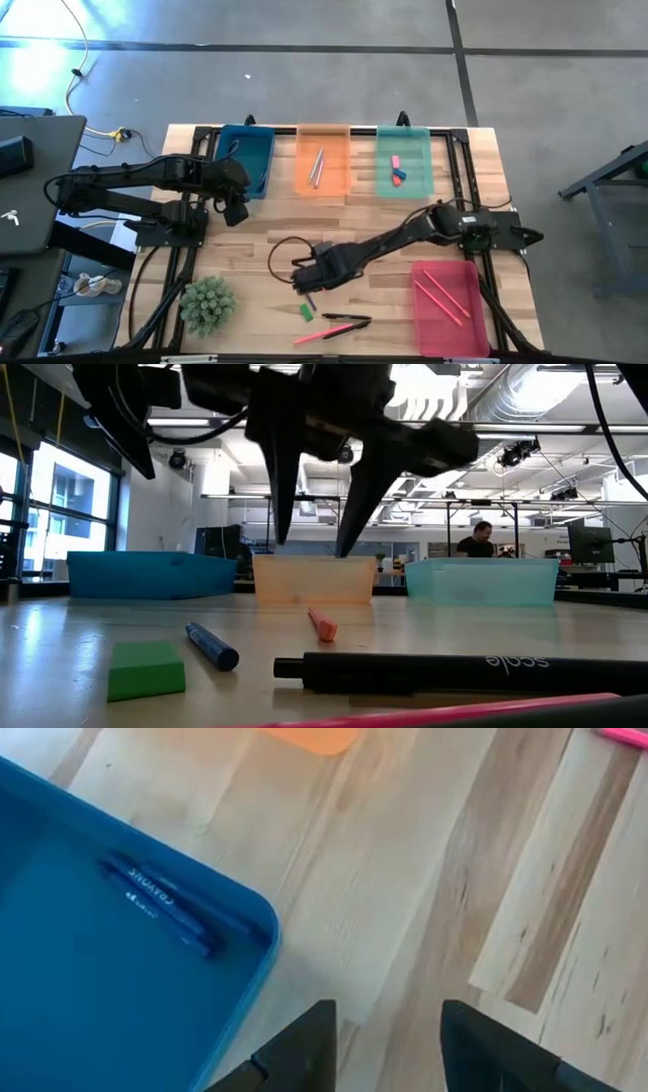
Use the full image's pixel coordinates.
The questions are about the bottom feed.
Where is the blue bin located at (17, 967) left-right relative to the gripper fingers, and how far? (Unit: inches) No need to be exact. left by 8 in
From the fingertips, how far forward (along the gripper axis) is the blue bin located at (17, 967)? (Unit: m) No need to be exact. 0.15 m
